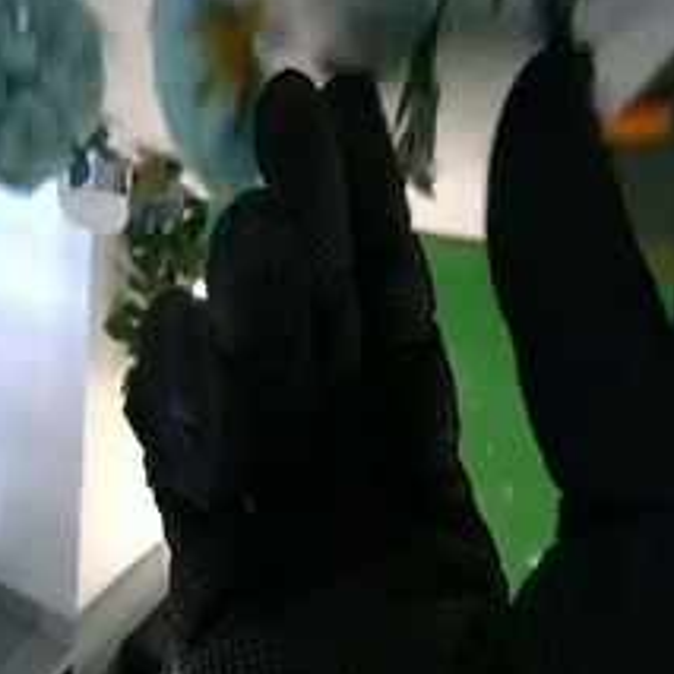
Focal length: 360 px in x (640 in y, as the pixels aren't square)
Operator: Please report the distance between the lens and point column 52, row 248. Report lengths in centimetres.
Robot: Maybe 265.6 cm.
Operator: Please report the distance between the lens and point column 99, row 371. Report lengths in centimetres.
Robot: Maybe 279.8 cm.
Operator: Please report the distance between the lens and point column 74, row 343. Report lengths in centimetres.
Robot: Maybe 267.8 cm.
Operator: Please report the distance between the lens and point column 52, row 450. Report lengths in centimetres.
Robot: Maybe 275.4 cm.
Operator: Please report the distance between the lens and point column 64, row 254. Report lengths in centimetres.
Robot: Maybe 264.8 cm.
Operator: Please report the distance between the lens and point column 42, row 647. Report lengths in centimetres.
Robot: Maybe 282.0 cm.
